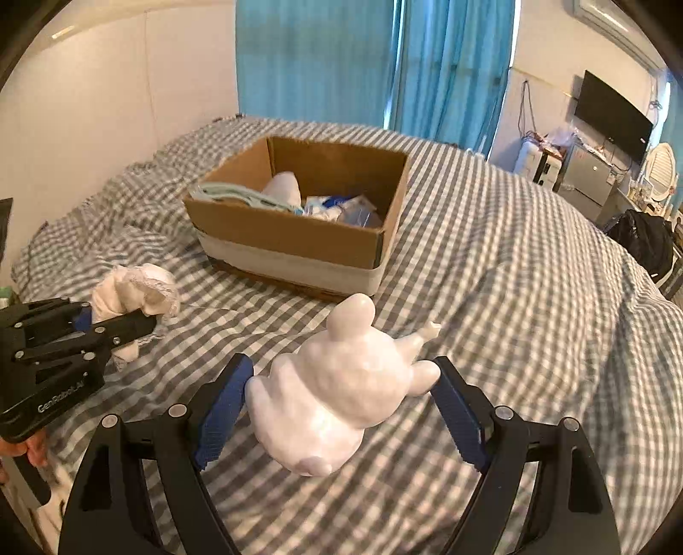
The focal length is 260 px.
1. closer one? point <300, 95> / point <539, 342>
point <539, 342>
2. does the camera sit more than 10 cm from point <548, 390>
Yes.
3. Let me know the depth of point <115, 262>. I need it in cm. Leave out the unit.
25.5
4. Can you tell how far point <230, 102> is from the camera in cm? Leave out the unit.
67.6
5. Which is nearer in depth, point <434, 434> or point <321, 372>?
point <321, 372>
